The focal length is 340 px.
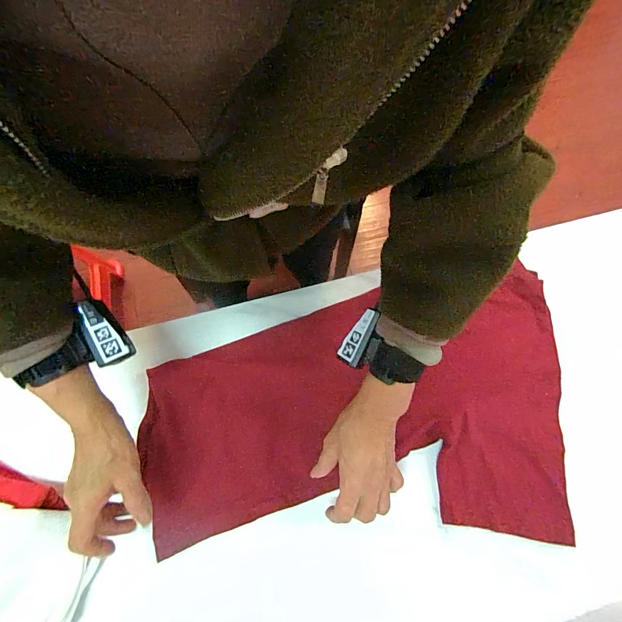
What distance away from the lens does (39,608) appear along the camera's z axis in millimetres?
356

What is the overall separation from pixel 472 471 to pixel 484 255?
0.299 meters

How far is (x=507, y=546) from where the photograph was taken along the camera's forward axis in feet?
1.325

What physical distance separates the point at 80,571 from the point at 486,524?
47.1 cm

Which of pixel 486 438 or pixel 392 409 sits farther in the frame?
pixel 486 438

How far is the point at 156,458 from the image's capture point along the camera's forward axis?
1.364 feet

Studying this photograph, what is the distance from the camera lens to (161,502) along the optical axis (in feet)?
1.319

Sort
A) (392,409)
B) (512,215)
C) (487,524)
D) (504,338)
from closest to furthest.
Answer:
1. (512,215)
2. (392,409)
3. (487,524)
4. (504,338)

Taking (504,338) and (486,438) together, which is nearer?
(486,438)

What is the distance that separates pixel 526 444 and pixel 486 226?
0.325 metres

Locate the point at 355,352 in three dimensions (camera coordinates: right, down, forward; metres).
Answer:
(0.048, 0.046, 0.367)

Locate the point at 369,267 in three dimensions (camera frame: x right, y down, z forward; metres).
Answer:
(0.219, -0.164, 1.256)

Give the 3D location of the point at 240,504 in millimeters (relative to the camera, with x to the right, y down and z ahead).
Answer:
(-88, 239, 417)

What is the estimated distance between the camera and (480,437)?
446mm

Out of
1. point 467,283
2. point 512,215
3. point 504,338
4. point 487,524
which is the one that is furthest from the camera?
point 504,338

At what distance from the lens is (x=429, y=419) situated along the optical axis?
1.449 ft

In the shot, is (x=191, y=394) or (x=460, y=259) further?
(x=191, y=394)

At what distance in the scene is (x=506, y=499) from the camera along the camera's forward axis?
42.0cm

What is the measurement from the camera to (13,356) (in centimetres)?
28.6

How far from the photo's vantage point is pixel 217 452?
43.5 cm

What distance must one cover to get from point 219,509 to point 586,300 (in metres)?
0.956

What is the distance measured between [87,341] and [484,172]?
38.3cm
